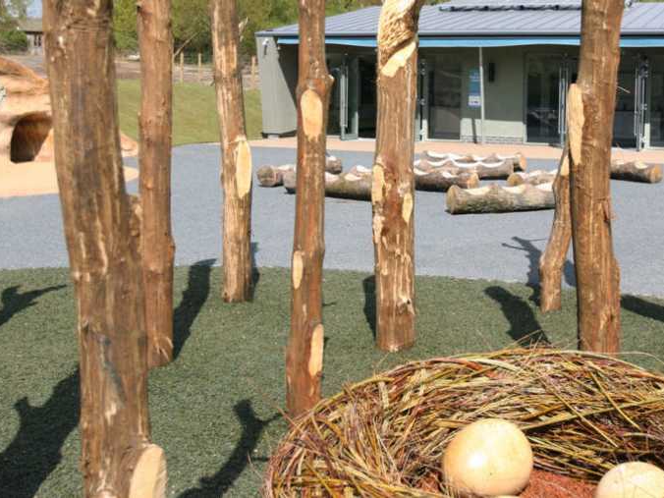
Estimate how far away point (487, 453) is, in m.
3.092
